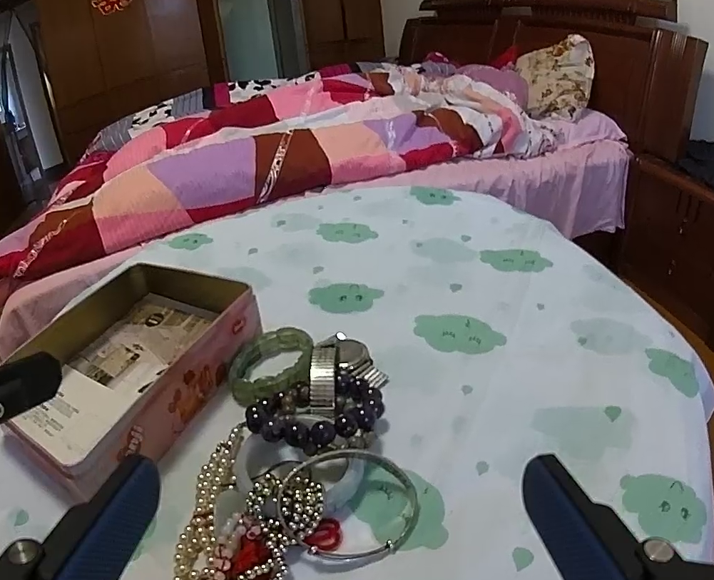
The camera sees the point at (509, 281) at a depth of 37.7 centimetres.
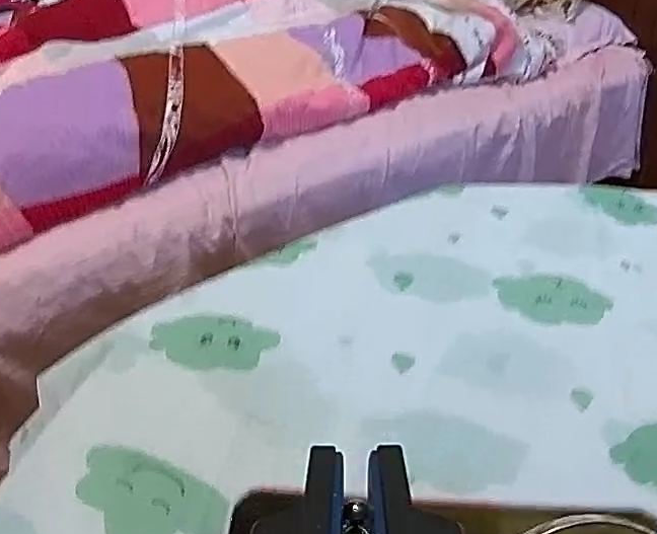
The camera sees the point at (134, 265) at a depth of 70.0 centimetres.
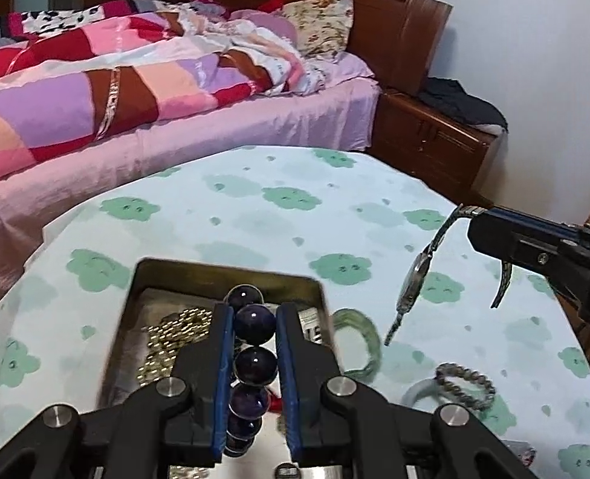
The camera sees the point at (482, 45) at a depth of 143.8 centimetres.
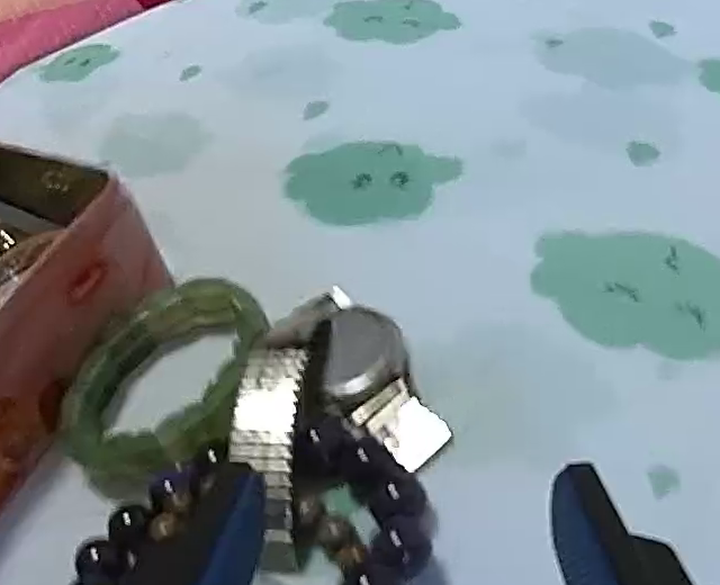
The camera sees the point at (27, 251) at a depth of 25.6 centimetres.
